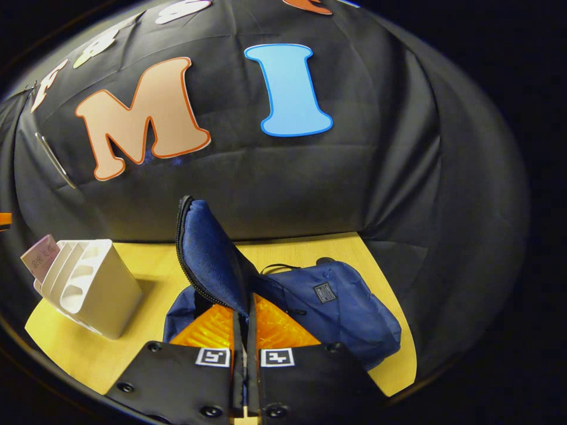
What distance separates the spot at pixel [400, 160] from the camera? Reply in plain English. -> The range from the camera to the spot at pixel [400, 160] is 42.0 cm.
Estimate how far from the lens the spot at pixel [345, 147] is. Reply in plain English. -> From the look of it, the spot at pixel [345, 147] is 40.7 cm from the camera.
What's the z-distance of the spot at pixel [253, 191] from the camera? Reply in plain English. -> The z-distance from the camera to the spot at pixel [253, 191] is 45.1 cm.
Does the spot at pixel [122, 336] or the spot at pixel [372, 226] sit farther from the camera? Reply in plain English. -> Seen from the camera, of the spot at pixel [122, 336] and the spot at pixel [372, 226] the further one is the spot at pixel [372, 226].
